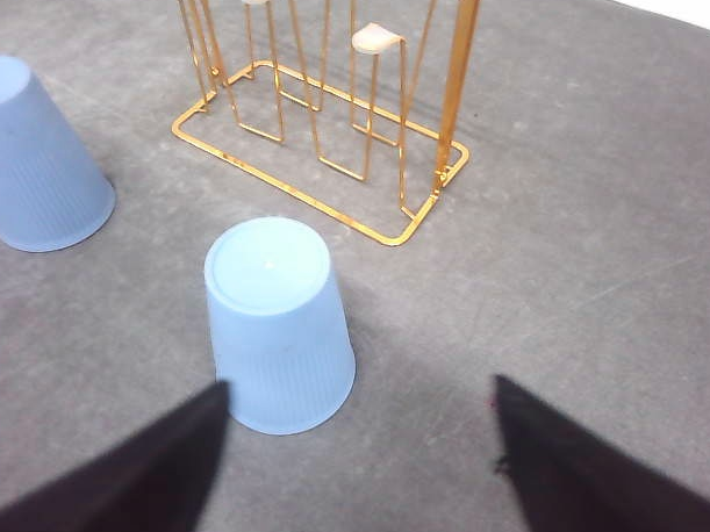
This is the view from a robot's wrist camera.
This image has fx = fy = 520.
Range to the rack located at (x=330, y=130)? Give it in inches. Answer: It's 18.1 inches away.
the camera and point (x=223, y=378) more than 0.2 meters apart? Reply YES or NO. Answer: YES
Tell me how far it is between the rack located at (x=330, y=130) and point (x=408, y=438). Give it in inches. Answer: It comes to 10.8 inches.
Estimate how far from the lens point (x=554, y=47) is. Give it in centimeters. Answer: The camera is 54.6 centimeters from point (x=554, y=47).
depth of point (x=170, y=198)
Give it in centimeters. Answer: 40.9 centimeters.
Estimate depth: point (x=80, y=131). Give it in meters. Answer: Somewhere near 0.450 meters.
